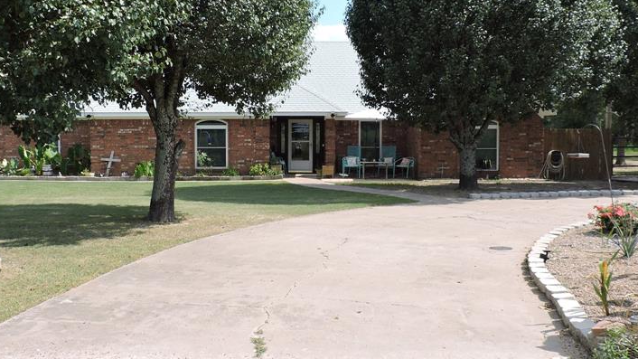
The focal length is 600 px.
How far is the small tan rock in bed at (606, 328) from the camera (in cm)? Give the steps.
Edge pixels: (590, 332), (625, 326)
True size ~ 25.7 cm
Size in the image = sqrt((625 - 590)**2 + (332 - 326)**2) = 36 px
Distance from the camera = focal length * true size / size in the image = 600 * 25.7 / 36 = 428.3 cm
